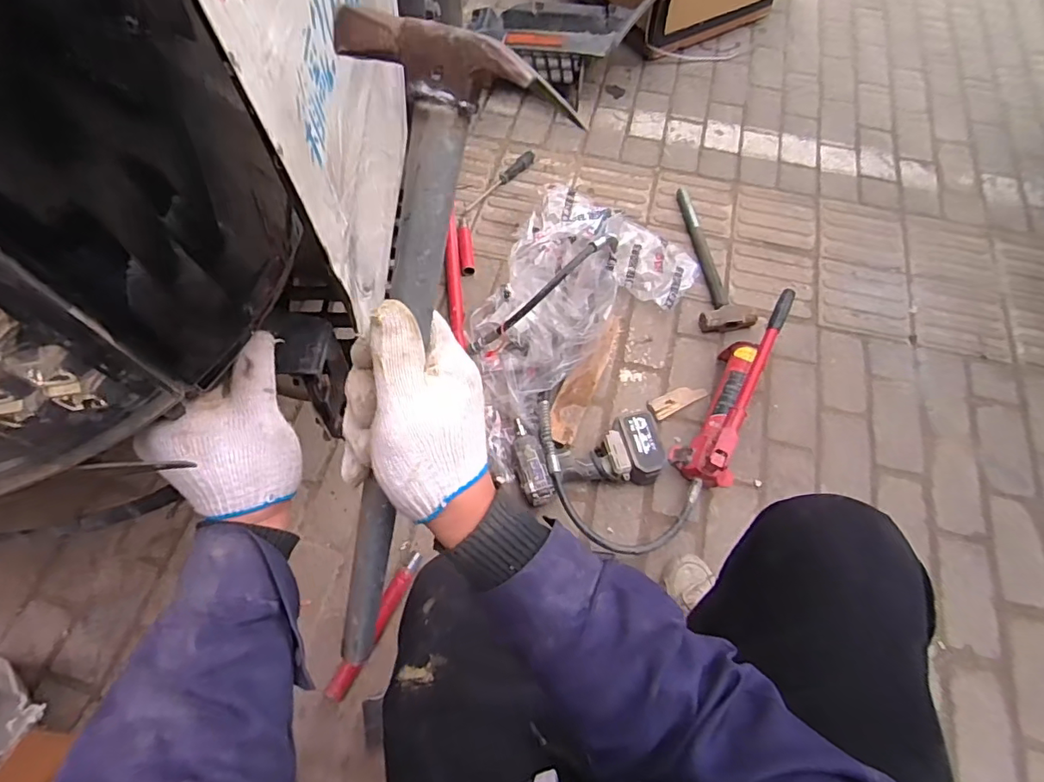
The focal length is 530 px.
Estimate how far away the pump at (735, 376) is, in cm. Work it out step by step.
Opposite edges: (784, 289), (717, 487)
Physical size across the view: about 38.6 cm
Size in pixels = sqrt((784 - 717)^2 + (487 - 289)^2) = 209 px
Depth = focal length * physical size / size in pixels = 530 * 38.6 / 209 = 97.9 cm
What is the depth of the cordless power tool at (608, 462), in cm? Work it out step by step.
Opposite edges: (514, 463), (666, 453)
Physical size across the view: about 27.4 cm
Size in pixels = sqrt((666 - 514)^2 + (463 - 453)^2) = 152 px
Depth = focal length * physical size / size in pixels = 530 * 27.4 / 152 = 95.5 cm
